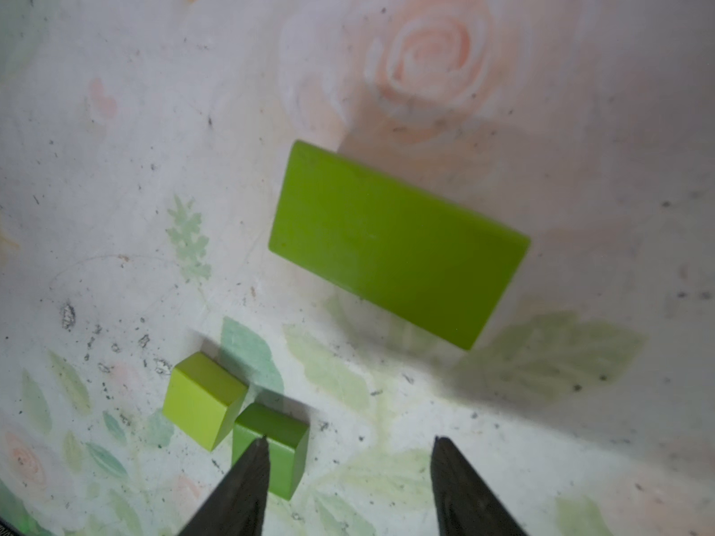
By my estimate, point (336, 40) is 9.7 centimetres from the camera.
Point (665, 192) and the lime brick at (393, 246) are 7.3 centimetres apart.
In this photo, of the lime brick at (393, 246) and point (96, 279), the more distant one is point (96, 279).
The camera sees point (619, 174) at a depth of 8.3 centimetres.
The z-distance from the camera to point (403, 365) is 11.2 centimetres.
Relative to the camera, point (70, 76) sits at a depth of 13.1 centimetres.
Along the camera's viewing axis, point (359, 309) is 11.3 centimetres out.
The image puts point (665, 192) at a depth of 8.1 centimetres.
